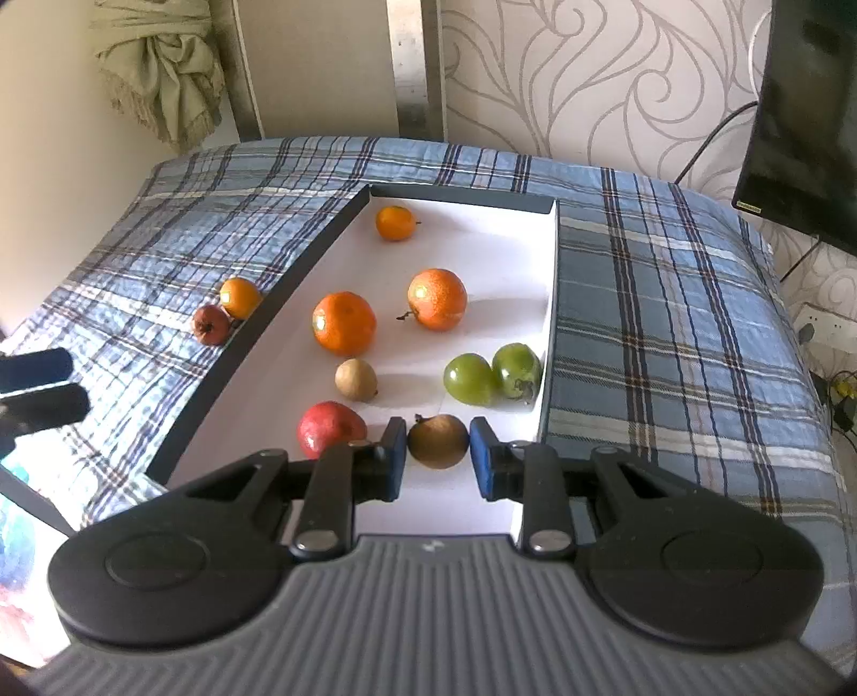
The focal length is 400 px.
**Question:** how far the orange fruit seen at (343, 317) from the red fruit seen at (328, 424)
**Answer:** 7.4 cm

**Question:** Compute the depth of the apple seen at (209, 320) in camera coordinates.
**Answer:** 26.4 cm

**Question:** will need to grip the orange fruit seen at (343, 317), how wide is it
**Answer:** 4.0 cm

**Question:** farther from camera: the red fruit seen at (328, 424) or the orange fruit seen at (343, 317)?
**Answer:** the orange fruit

